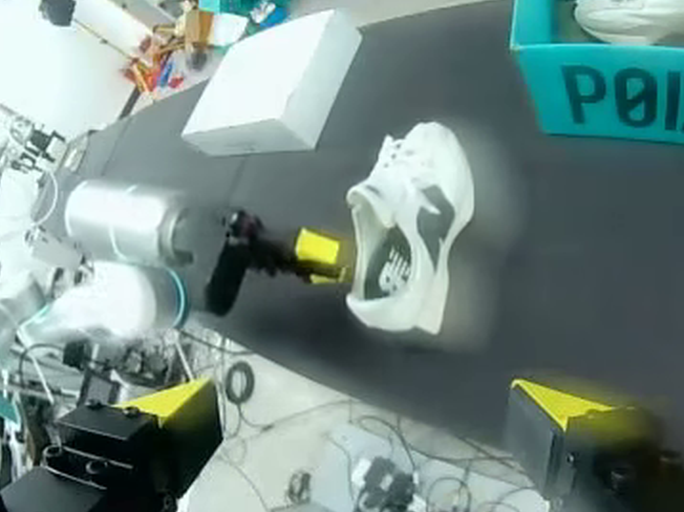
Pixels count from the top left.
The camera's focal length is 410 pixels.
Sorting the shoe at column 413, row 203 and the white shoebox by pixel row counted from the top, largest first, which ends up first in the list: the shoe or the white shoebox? the shoe
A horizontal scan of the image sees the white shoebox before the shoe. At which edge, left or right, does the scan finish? right
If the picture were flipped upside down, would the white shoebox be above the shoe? no
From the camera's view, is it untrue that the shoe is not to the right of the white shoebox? yes
